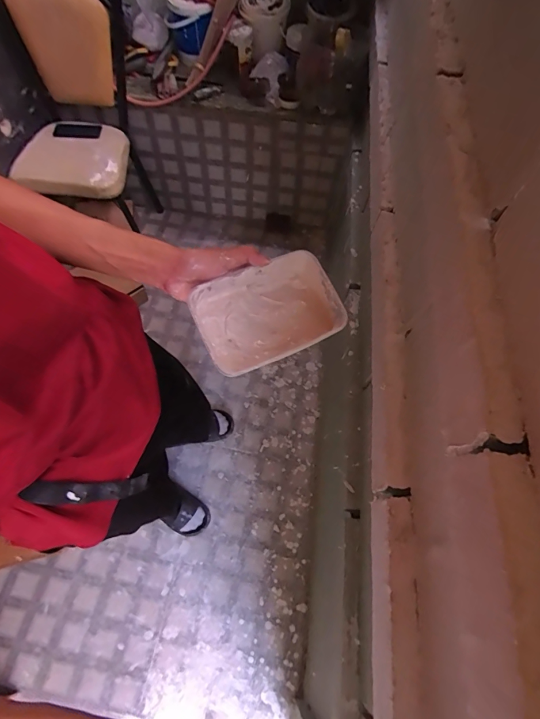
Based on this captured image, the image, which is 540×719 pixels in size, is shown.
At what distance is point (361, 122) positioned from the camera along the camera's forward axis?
1.342 meters

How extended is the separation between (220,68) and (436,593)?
1.730 m

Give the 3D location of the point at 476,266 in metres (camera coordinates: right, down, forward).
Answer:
(0.245, -0.111, 0.455)

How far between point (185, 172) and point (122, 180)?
0.380 metres

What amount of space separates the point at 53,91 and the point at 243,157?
68.5cm

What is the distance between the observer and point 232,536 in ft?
4.368

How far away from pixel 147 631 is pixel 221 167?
1.765 meters

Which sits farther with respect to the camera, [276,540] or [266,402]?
[266,402]

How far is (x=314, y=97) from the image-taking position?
134.9cm

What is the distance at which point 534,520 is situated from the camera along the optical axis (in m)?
0.321

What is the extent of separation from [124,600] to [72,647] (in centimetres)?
19.1

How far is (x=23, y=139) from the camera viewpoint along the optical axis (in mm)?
1360

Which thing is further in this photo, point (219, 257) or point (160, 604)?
point (160, 604)

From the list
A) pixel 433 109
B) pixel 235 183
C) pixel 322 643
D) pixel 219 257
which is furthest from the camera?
pixel 235 183

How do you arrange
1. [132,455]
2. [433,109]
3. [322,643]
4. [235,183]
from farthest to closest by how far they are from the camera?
1. [235,183]
2. [322,643]
3. [433,109]
4. [132,455]

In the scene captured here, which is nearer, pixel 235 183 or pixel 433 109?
pixel 433 109

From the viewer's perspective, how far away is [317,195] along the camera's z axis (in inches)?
69.25

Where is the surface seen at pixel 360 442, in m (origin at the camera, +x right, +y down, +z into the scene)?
(0.218, 0.200, 0.920)

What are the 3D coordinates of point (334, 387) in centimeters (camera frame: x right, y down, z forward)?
(27.0, 11.9, 159.5)

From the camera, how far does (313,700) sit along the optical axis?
103.7cm

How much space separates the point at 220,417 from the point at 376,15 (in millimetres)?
1491

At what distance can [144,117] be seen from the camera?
4.810 ft

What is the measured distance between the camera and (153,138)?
153.9 cm
